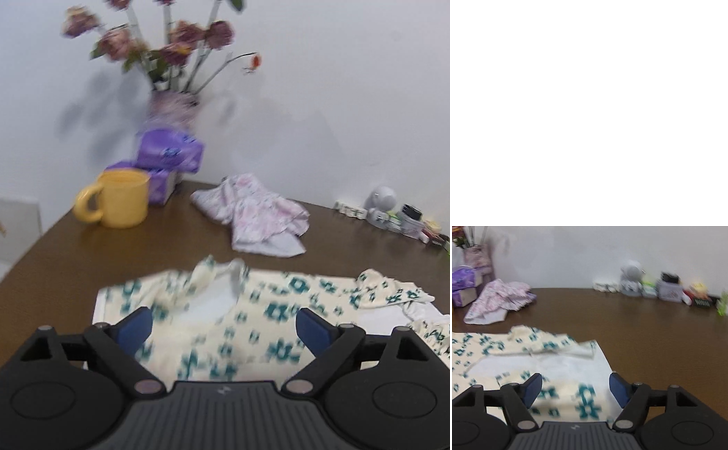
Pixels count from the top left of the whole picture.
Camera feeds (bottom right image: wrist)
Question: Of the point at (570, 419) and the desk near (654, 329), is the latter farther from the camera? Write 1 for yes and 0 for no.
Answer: 1

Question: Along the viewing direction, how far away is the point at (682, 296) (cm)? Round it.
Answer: 58 cm.

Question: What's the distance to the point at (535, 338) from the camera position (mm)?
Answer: 319 mm.

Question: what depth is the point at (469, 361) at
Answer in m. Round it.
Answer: 0.26 m.

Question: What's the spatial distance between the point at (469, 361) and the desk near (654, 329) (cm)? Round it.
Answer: 42 cm.

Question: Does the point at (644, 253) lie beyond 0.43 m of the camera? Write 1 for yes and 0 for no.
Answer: 1

